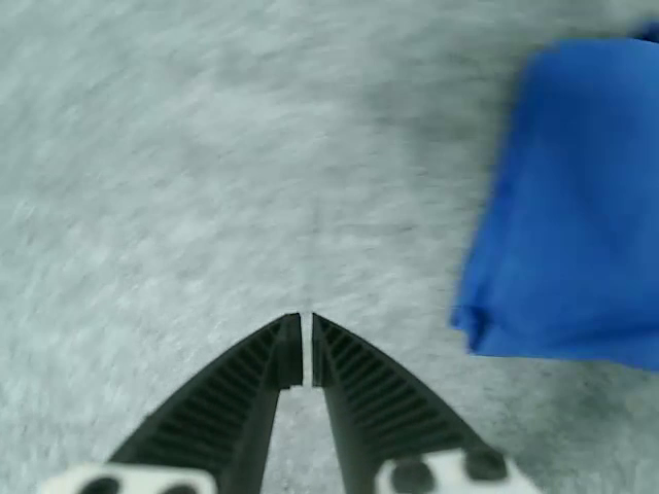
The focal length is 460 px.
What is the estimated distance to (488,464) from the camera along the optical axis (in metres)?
0.075

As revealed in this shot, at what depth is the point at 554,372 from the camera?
0.239 meters

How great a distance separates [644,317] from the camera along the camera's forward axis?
0.678 feet

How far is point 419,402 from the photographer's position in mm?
94

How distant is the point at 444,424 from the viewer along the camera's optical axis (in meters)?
0.087

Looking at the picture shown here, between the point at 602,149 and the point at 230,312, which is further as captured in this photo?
the point at 230,312

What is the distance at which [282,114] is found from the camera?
0.216m

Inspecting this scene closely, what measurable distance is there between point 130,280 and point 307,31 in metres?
0.148

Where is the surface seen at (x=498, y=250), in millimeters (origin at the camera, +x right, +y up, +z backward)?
(81, -1, -221)

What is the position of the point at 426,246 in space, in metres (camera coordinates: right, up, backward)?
(0.049, 0.001, -0.228)

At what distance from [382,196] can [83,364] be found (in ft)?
0.592

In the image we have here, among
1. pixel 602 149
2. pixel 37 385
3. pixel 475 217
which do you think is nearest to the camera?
pixel 602 149

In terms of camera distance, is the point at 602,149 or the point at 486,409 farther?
the point at 486,409

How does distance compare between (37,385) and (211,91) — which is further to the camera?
(37,385)

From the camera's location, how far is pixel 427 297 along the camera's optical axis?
23.3 centimetres

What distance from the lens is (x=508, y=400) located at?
24.3 cm

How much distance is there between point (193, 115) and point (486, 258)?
15.4 cm

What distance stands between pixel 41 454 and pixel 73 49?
8.56 inches

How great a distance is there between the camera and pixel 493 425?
0.809 feet

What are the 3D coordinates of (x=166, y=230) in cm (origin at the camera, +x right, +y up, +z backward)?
(-8.0, 0.9, -23.0)

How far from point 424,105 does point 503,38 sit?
0.142ft

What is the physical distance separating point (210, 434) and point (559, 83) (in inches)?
7.74

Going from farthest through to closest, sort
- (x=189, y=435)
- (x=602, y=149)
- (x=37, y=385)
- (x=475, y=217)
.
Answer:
(x=37, y=385)
(x=475, y=217)
(x=602, y=149)
(x=189, y=435)
